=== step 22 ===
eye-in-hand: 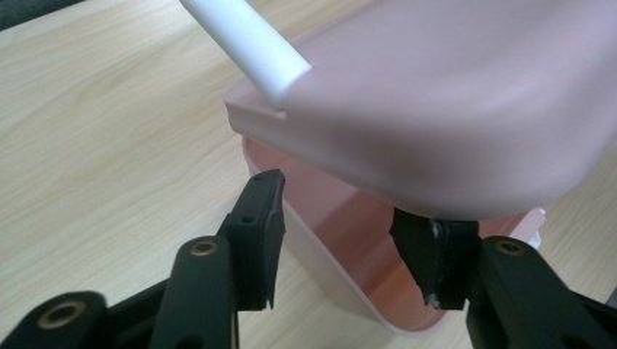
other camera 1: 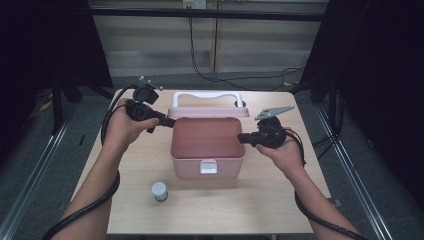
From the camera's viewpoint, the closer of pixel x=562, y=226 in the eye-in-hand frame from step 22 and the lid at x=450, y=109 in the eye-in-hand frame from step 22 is the lid at x=450, y=109 in the eye-in-hand frame from step 22.
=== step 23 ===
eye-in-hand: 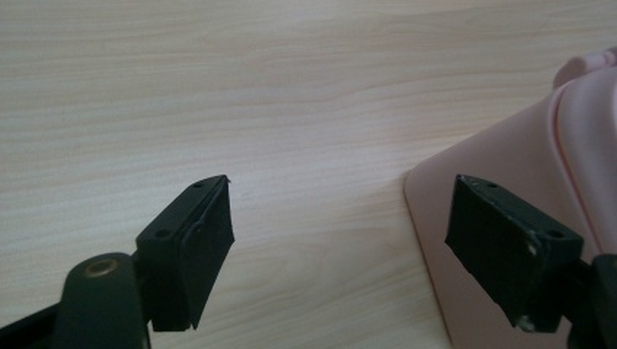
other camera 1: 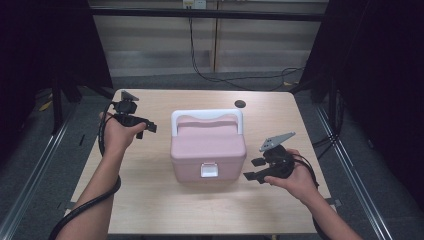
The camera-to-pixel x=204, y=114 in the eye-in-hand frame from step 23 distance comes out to 8.6 inches.
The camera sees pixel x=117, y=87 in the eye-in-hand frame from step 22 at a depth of 12.5 inches.
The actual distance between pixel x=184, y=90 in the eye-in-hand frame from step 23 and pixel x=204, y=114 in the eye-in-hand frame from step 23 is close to 0.9 inches.
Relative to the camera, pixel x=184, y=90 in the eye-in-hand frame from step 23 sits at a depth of 8.6 inches.
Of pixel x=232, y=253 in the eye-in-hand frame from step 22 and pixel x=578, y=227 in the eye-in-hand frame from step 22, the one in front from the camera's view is pixel x=232, y=253 in the eye-in-hand frame from step 22.
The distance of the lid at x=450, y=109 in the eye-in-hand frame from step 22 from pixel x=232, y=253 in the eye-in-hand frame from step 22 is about 2.3 inches.
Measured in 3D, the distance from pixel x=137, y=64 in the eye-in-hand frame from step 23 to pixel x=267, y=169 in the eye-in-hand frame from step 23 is 4.5 inches.
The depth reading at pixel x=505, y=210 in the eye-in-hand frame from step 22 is 2.5 inches.
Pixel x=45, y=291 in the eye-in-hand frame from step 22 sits 9.8 inches from the camera.
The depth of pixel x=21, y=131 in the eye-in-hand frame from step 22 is 11.4 inches.
